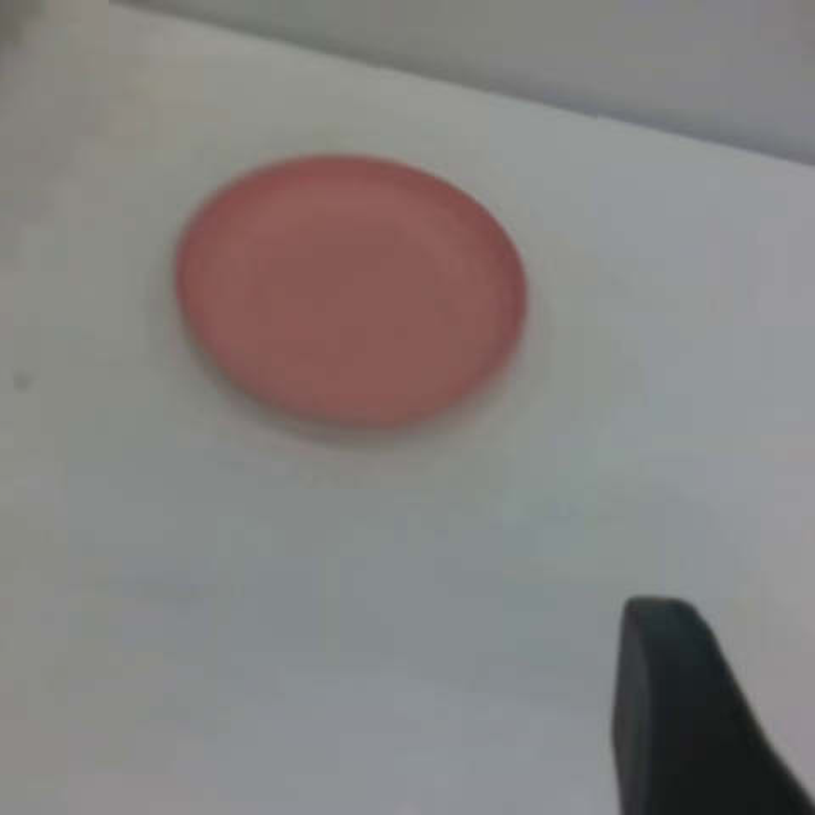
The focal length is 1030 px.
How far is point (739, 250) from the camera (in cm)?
65.9
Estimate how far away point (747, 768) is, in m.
0.09
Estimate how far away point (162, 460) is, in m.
0.53
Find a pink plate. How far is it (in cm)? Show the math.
Pixel: (352, 287)
Endpoints: (179, 269), (524, 312)
Apparent size = sqrt((524 - 179)**2 + (312 - 269)**2) = 348 px
Actual size ~ 20.2 cm
Distance from the camera = focal length * actual size / apparent size = 1030 * 20.2 / 348 = 59.8 cm
